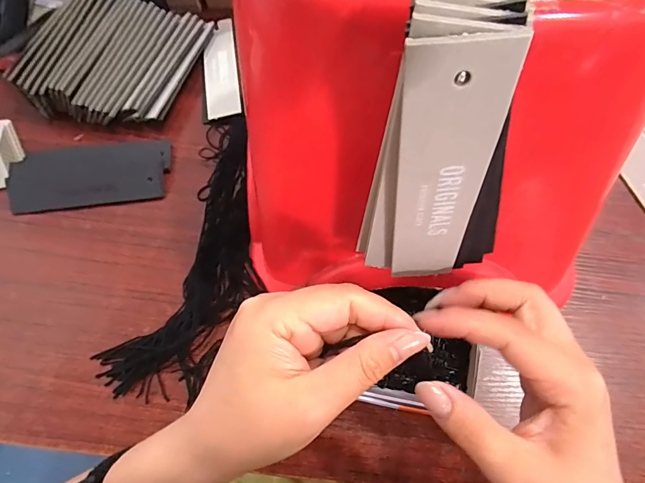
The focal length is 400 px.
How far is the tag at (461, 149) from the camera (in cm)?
15.3
